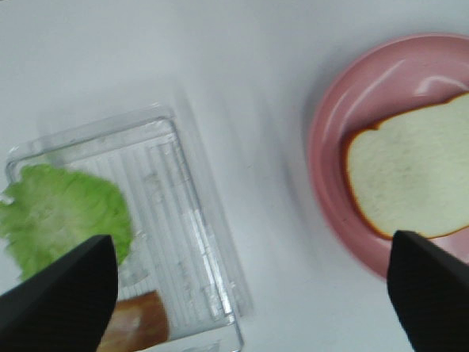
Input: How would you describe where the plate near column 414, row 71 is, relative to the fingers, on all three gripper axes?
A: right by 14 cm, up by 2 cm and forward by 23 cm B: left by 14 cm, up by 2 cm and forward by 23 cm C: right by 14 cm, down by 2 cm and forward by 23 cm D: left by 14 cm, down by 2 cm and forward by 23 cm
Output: A: right by 14 cm, up by 2 cm and forward by 23 cm
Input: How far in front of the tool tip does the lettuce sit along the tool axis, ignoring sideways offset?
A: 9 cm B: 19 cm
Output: B: 19 cm
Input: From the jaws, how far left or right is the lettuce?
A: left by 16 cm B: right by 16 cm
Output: A: left by 16 cm
